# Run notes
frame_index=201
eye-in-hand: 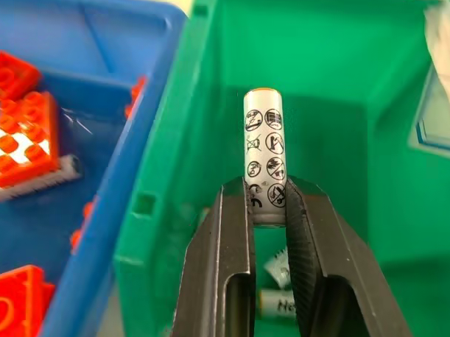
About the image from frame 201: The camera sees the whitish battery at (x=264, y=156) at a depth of 0.094 m.
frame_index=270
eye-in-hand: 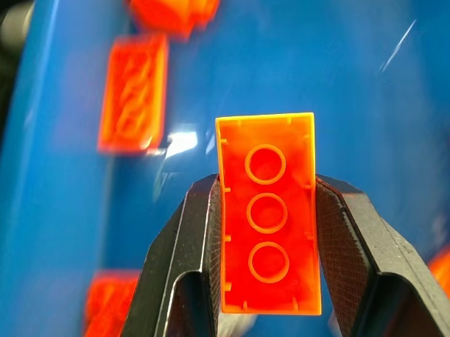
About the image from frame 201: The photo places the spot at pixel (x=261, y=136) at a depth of 0.098 m.
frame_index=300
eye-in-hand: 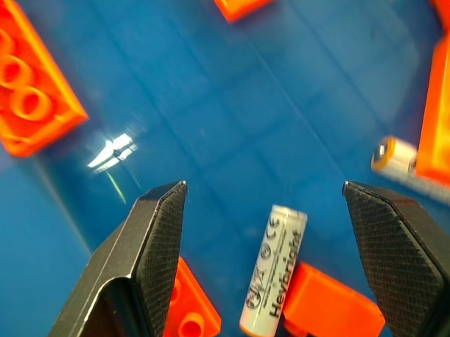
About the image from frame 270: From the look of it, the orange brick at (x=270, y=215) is 0.094 m from the camera.
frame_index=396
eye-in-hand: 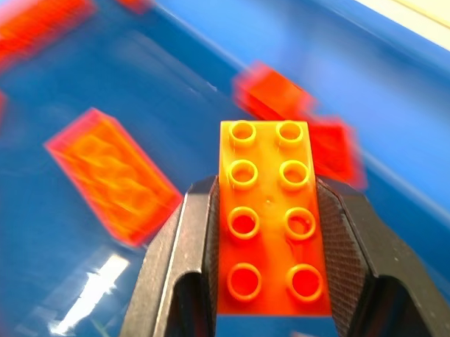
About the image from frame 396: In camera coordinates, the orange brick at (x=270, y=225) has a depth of 0.086 m.
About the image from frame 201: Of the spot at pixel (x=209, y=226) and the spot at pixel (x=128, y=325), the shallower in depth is the spot at pixel (x=209, y=226).
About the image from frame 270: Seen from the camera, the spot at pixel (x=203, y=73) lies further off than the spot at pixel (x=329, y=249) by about 0.101 m.
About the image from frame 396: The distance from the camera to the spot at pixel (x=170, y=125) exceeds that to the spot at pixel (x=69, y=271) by 0.035 m.
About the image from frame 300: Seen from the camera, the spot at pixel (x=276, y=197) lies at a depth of 0.129 m.
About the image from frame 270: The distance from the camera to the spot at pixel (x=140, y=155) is 0.164 m.
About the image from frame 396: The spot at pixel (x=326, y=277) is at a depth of 0.078 m.
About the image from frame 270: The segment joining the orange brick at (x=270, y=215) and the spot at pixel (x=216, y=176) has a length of 0.022 m.
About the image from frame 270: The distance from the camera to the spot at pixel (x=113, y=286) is 0.134 m.
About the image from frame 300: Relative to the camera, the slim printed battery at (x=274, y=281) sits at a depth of 0.112 m.
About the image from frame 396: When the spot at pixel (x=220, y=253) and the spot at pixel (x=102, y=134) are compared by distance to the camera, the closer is the spot at pixel (x=220, y=253).
